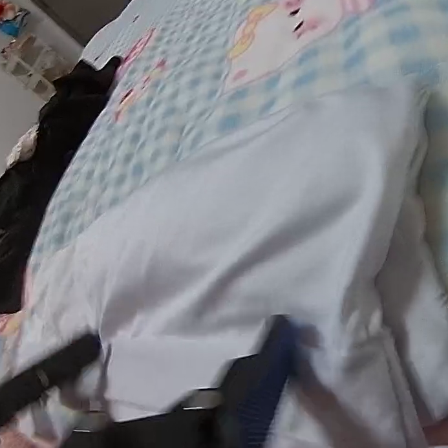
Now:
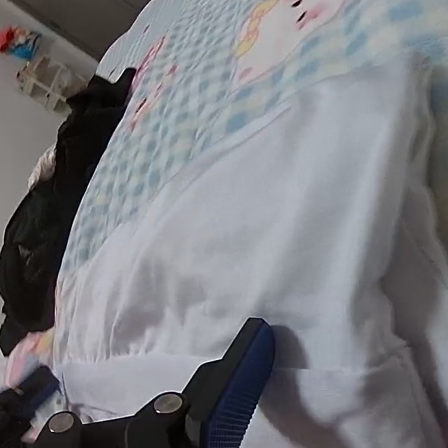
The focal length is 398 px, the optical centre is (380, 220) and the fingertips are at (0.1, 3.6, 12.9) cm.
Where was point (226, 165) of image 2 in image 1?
[222, 164]
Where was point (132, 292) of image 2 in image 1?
[120, 278]
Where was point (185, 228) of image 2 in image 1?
[177, 220]
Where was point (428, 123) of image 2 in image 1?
[422, 142]
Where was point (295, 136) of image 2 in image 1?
[294, 143]
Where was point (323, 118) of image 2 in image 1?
[323, 129]
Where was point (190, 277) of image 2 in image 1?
[183, 267]
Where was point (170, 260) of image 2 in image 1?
[161, 249]
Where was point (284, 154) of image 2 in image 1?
[282, 158]
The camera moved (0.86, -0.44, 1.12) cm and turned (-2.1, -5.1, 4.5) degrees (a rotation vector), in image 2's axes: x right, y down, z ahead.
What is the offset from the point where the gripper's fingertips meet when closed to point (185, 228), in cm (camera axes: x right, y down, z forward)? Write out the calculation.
In image 1: (177, 220)
Lens distortion: significant, but it mostly cancels in the depth
Without the rotation = (177, 220) rotated by (2.1, 5.1, -4.5) degrees = (220, 220)
Parallax in x = 220 − 185 = 35 px
Pixels from centre = 220 − 380 = -160 px
Depth = (focal length × move right − pixels from centre × move ahead) ÷ parallax = (398 × 0.86 − (-160) × 1.12) ÷ 35 = (342.28 − (-179.2)) ÷ 35 = 521.48 ÷ 35 = 14.9 cm
Right of the camera ≈ -8.0 cm
Down from the camera ≈ 0.3 cm
Offset = (right, down, depth) − fingertips = (-8.0, 0.3, 14.9) − (0.1, 3.6, 12.9) = (-8.1, -3.3, 2.0) cm
Between the fingers? no
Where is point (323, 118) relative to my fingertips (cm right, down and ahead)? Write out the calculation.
In image 1: (323, 129)
Lens distortion: small
Without the rotation = (323, 129) rotated by (2.1, 5.1, -4.5) degrees = (351, 118)
Parallax in x = 351 − 323 = 28 px
Pixels from centre = 351 − 380 = -29 px
Depth = (focal length × move right − pixels from centre × move ahead) ÷ parallax = (398 × 0.86 − (-29) × 1.12) ÷ 28 = (342.28 − (-32.48)) ÷ 28 = 374.76 ÷ 28 = 13.4 cm
Right of the camera ≈ -2.0 cm
Down from the camera ≈ -3.6 cm
Offset = (right, down, depth) − fingertips = (-2.0, -3.6, 13.4) − (0.1, 3.6, 12.9) = (-2.1, -7.2, 0.5) cm
Between the fingers? no
